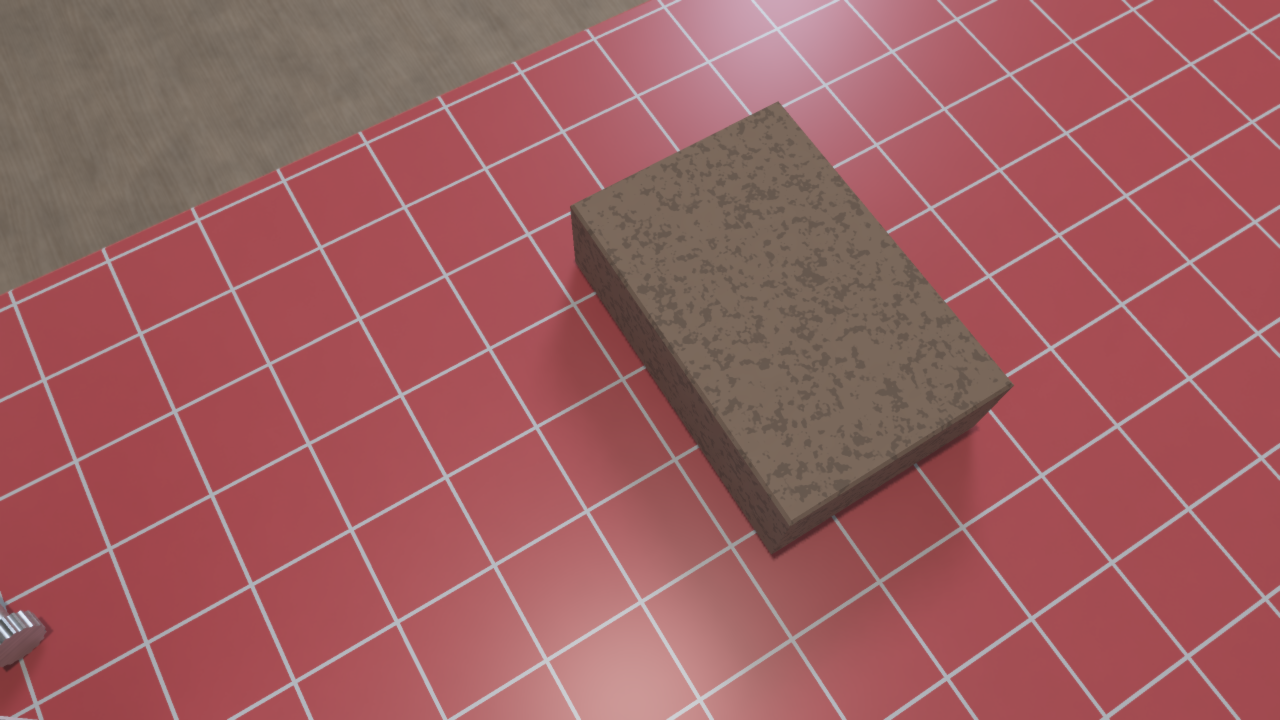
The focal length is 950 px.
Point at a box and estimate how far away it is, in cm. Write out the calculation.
Pixel: (781, 322)
Edges: (661, 390), (890, 236)
Size in pixels = sqrt((890 - 661)^2 + (390 - 236)^2) = 276 px
Actual size ≈ 6.6 cm
Depth = focal length * actual size / size in pixels = 950 * 6.6 / 276 = 22.7 cm
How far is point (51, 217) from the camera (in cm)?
126.3
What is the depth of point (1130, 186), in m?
0.267
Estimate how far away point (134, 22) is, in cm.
140.1
